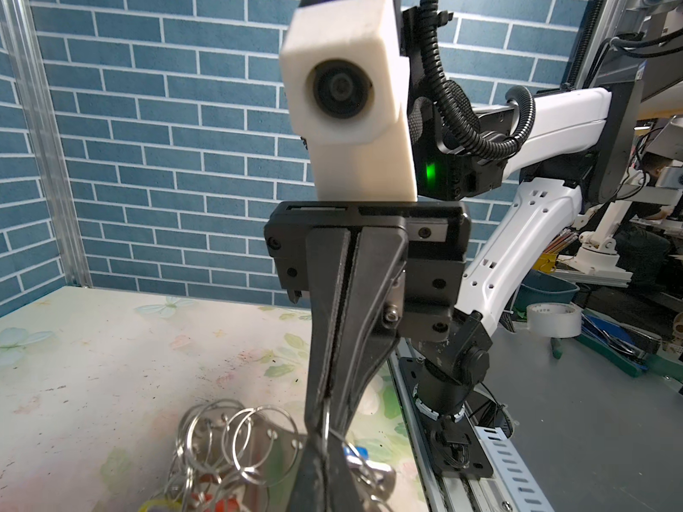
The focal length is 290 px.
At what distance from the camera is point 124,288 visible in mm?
672

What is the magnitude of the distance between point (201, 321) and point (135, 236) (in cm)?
27.5

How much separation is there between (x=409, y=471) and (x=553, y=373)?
1.235ft

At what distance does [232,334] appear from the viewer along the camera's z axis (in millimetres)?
519

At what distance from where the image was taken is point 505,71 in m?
0.57

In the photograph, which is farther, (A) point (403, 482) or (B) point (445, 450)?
(B) point (445, 450)

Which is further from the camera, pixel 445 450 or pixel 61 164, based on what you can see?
pixel 61 164

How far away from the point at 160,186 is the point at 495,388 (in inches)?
29.30

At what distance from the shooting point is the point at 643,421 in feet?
1.51

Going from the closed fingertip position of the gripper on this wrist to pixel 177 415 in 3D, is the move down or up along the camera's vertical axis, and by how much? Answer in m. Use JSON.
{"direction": "down", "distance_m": 0.135}

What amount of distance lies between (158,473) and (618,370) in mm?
788

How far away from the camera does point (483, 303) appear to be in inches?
13.21

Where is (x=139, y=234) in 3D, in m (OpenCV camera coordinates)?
(-0.470, -0.045, 0.636)

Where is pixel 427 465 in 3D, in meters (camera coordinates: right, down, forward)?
(0.103, 0.236, 0.336)

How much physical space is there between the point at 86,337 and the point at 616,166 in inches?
30.62

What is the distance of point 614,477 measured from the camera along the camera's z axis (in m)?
0.36

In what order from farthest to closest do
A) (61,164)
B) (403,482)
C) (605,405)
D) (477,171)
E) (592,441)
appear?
1. (61,164)
2. (605,405)
3. (592,441)
4. (403,482)
5. (477,171)

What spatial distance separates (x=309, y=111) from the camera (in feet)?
0.31

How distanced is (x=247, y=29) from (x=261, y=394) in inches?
22.89

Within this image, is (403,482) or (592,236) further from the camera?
(592,236)

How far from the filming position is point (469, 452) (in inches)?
13.86

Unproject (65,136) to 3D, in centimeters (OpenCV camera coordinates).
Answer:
(-57.3, -23.1, 57.2)

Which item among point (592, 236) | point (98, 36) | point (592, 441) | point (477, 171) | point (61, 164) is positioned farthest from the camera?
point (592, 236)

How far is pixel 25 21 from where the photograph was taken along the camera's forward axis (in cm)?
50.8

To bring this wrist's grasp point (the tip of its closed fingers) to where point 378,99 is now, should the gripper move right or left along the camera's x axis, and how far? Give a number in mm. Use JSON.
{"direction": "right", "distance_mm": 18}

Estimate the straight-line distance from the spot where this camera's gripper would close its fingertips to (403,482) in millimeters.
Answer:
300

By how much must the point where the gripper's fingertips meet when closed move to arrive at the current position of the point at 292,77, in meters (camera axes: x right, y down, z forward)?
(-0.008, -0.108, 0.001)
